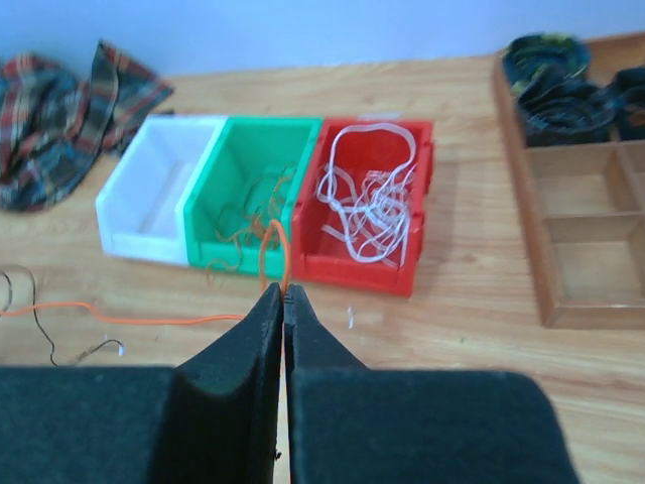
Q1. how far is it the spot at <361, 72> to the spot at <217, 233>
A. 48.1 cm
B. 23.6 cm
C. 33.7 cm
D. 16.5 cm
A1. C. 33.7 cm

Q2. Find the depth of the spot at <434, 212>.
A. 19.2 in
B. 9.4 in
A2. A. 19.2 in

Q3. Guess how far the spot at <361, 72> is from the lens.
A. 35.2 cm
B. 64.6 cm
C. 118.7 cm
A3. B. 64.6 cm

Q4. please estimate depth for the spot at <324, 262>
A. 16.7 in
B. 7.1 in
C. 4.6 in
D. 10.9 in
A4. A. 16.7 in

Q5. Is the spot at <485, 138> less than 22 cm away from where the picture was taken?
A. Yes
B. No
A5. B. No

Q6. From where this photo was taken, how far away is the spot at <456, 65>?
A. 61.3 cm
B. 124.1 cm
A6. A. 61.3 cm

